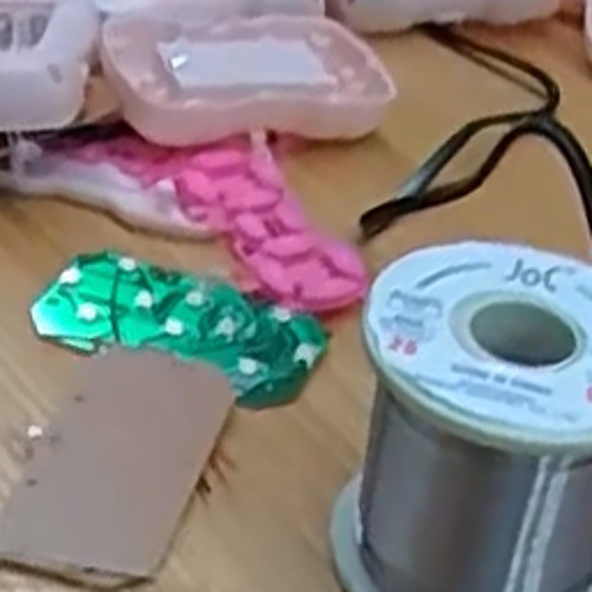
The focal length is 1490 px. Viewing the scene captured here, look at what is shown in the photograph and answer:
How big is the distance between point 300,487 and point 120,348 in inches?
2.53

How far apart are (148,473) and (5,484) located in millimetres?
32

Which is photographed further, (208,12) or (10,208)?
(208,12)

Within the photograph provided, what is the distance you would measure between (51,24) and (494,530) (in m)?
0.242

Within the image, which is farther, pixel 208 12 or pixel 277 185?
pixel 208 12

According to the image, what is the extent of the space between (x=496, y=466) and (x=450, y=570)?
0.098 feet

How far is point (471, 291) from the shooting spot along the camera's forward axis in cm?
30.5

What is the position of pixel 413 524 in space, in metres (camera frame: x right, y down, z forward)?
(0.025, 0.048, 0.310)

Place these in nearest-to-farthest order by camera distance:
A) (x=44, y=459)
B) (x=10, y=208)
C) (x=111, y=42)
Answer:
1. (x=44, y=459)
2. (x=10, y=208)
3. (x=111, y=42)

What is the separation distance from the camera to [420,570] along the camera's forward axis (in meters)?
0.313

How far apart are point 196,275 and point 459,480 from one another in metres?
0.127

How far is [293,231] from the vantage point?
1.360ft

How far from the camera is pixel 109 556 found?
0.316 meters

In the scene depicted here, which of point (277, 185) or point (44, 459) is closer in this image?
point (44, 459)

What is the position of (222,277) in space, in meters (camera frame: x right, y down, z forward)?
(-0.020, -0.005, 0.404)

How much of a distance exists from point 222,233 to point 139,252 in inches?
0.95

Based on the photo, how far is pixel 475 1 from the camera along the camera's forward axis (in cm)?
54.3

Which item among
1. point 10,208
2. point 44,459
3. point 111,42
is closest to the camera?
point 44,459

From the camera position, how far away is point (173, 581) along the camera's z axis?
1.029 feet

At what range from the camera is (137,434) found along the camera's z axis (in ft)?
1.132

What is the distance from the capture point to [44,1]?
47.2cm

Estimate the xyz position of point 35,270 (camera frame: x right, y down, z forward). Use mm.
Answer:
(-71, -7, 404)

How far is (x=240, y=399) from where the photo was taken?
1.196 ft
